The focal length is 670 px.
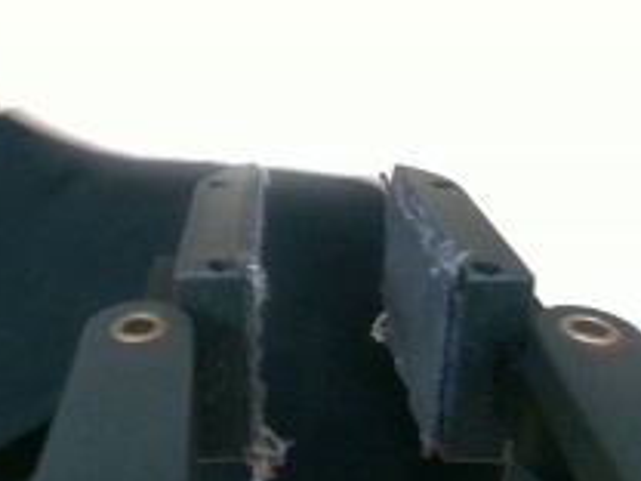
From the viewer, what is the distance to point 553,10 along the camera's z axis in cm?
19.7

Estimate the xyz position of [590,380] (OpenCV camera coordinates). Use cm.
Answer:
(2.5, 1.3, 6.6)

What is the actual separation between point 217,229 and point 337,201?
0.295 ft

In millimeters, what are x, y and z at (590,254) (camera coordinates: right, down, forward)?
(63, 3, 166)

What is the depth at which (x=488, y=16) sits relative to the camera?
7.78 inches

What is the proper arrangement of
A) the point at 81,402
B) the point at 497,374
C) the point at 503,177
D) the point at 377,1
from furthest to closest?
the point at 377,1 → the point at 503,177 → the point at 497,374 → the point at 81,402

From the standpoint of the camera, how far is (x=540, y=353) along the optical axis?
0.072m

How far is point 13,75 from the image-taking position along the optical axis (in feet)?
0.668

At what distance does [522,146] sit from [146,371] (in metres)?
0.139

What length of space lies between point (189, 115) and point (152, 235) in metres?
0.040

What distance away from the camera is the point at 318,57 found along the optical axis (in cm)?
19.6

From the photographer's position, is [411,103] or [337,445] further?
[411,103]

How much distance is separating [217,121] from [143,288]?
0.053 meters

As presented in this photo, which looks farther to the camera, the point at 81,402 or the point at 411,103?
the point at 411,103

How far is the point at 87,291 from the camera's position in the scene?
0.561 ft

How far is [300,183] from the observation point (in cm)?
17.5

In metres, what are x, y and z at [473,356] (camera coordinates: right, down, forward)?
(0.017, 0.013, 0.080)

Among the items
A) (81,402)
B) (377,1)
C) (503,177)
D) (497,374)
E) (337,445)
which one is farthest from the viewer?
(377,1)

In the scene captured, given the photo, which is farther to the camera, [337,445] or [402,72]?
[402,72]

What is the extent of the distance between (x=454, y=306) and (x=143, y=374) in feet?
0.117

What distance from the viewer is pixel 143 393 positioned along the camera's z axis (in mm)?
61

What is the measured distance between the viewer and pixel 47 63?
0.204 m

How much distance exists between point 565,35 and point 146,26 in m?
0.126
